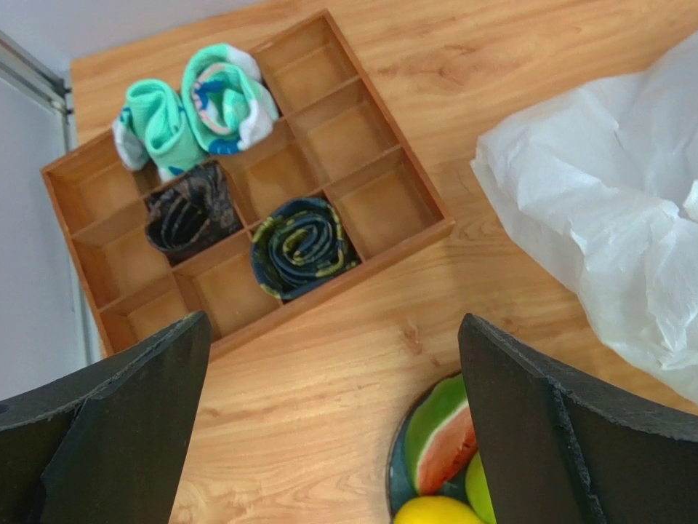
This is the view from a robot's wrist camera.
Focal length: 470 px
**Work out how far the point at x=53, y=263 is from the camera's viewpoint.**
540 mm

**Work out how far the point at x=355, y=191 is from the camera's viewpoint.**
488 mm

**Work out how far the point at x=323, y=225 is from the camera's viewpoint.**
438 mm

